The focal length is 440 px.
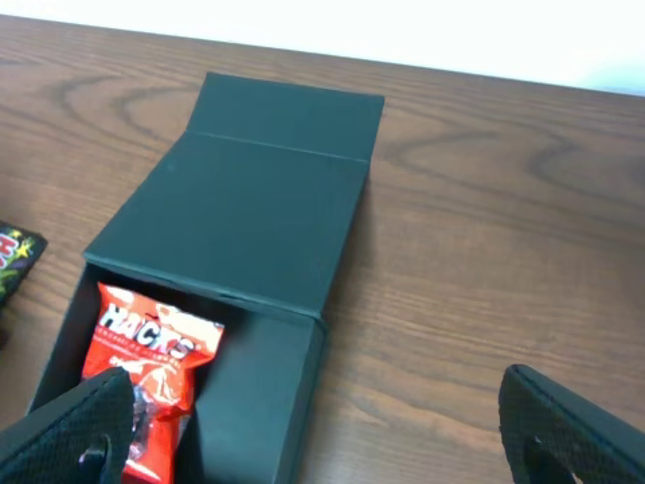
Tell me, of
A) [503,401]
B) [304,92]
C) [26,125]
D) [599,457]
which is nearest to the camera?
[599,457]

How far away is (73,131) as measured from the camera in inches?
19.11

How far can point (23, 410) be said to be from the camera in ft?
1.31

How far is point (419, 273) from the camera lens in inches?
15.63

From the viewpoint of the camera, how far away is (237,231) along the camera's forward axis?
0.37 meters

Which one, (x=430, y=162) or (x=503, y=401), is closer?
(x=503, y=401)

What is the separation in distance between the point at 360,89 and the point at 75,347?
0.36 metres

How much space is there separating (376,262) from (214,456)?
8.63 inches

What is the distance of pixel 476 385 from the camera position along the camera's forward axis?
1.198 ft

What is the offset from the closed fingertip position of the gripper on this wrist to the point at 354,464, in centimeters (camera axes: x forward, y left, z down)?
(26.3, -2.9, 14.8)

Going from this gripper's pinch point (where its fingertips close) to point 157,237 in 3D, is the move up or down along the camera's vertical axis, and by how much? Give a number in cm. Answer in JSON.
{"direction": "up", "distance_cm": 3.8}

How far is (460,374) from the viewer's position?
0.37 metres

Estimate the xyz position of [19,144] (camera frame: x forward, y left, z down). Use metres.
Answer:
(0.488, 0.349, -0.112)

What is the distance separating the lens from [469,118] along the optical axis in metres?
0.44

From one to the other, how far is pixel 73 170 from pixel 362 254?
33.0 cm

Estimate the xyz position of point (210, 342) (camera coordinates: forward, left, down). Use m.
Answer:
(0.350, 0.091, 0.081)

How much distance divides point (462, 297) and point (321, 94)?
0.823 feet

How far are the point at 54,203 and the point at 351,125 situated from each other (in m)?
0.33

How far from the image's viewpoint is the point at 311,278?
0.34 m

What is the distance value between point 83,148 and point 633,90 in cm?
57.8

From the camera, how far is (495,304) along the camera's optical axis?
0.38 m

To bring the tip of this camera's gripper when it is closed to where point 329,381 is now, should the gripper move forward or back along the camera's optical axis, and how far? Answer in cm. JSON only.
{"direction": "forward", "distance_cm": 28.3}

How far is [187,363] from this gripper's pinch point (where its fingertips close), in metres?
0.28

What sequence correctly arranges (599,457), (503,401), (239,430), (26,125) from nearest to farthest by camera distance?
(599,457)
(503,401)
(239,430)
(26,125)

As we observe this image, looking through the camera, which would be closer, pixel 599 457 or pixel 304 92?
pixel 599 457

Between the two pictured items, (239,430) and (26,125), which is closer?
(239,430)

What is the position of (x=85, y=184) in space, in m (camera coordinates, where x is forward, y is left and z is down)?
(0.462, 0.257, -0.062)
